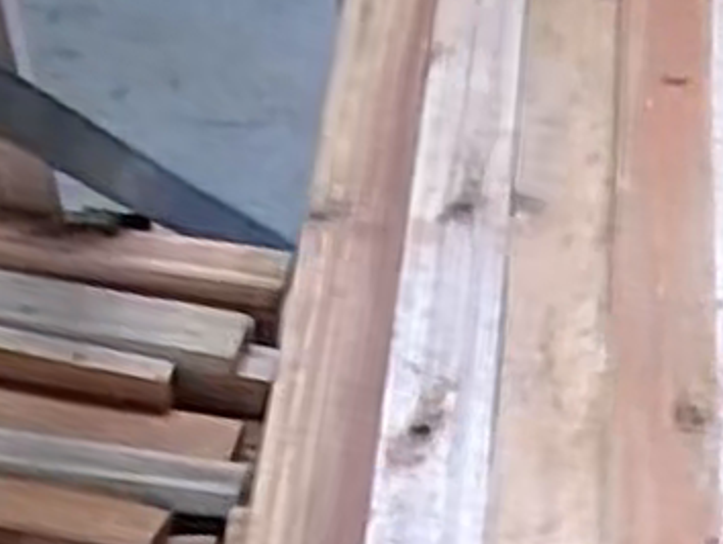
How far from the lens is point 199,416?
97.4 cm

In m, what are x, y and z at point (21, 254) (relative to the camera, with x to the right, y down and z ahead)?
(-0.220, -0.011, 1.007)

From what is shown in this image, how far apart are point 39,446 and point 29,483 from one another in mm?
34

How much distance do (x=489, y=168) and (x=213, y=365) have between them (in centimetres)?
38.6

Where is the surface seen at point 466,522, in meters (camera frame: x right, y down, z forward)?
(0.037, 0.089, 0.537)

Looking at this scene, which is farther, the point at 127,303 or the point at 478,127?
the point at 127,303

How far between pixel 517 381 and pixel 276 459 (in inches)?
3.75

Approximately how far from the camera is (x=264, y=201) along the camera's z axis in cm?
278.7

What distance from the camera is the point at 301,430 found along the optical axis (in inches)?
21.96

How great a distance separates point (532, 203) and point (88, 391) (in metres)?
0.438

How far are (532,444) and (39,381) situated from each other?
1.653 feet

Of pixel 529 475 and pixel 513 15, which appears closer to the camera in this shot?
pixel 529 475

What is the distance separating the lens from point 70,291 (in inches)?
39.19

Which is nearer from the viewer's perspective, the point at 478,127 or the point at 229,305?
the point at 478,127

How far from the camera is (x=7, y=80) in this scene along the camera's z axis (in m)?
0.829

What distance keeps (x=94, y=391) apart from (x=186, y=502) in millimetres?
107

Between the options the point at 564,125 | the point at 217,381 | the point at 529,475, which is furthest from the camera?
the point at 217,381

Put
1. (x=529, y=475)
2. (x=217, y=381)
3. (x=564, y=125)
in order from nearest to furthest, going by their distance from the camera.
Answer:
(x=529, y=475) → (x=564, y=125) → (x=217, y=381)

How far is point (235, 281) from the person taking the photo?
1.006 m

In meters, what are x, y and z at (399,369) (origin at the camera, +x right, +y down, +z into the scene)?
(0.014, 0.037, 0.575)

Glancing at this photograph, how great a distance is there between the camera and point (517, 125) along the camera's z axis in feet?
2.132

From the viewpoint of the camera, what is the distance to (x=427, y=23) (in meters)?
0.686

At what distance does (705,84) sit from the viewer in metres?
0.662
